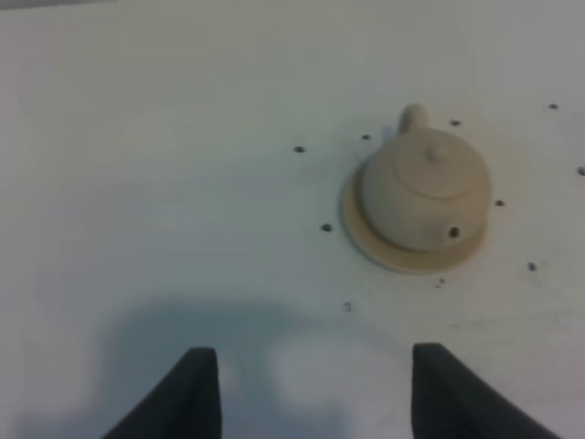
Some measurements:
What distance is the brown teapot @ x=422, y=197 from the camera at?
About 35 cm
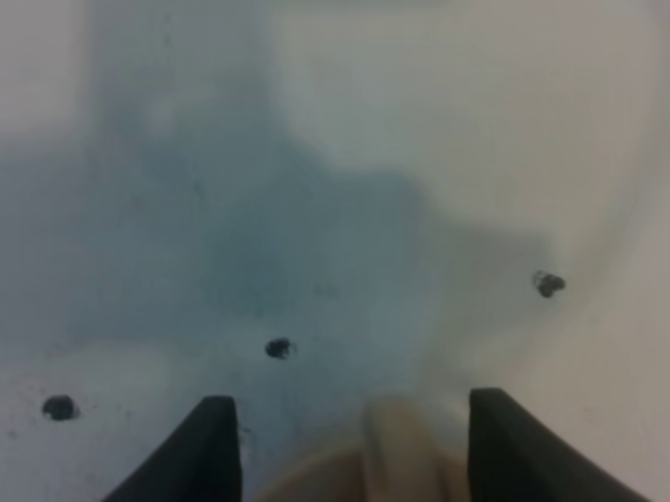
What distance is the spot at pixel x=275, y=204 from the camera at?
About 17 cm
